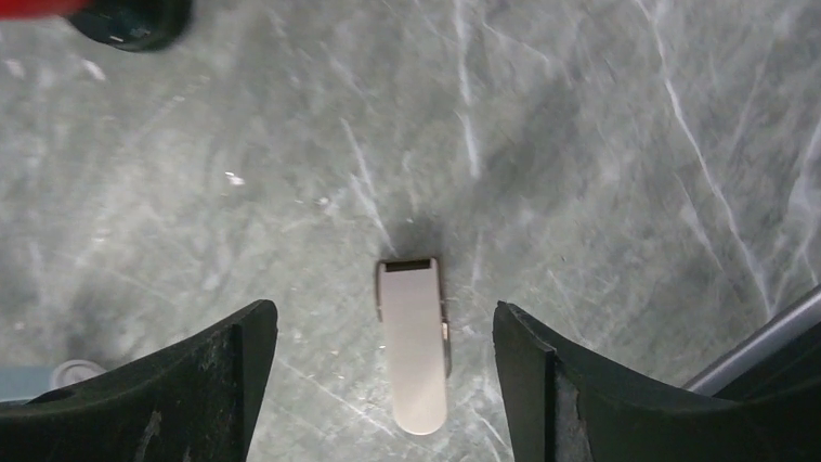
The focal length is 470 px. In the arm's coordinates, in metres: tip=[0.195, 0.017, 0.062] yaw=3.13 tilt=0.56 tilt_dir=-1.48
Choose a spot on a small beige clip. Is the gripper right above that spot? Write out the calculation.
Small beige clip: pixel (413, 345)
Going straight down, the gripper lands at: (393, 280)
Offset right in the picture ≈ 0.008 m
Offset up in the picture ≈ -0.023 m
Picture right, in the arm's axes = (cos(yaw), sin(yaw)) = (cos(3.13), sin(3.13)) = (-1.000, 0.012)
Picture up, in the arm's axes = (-sin(yaw), cos(yaw)) = (-0.012, -1.000)
Move = offset right · picture right + offset up · picture up = 0.008 · (-1.000, 0.012) + (-0.023) · (-0.012, -1.000) = (-0.008, 0.023) m
New position = tip + move = (0.195, 0.017) + (-0.008, 0.023) = (0.187, 0.040) m
Length of the move = √((-0.008)² + 0.023²) = 0.024 m
Lined up (within 0.02 m)? 0.024 ≥ 0.02, so no
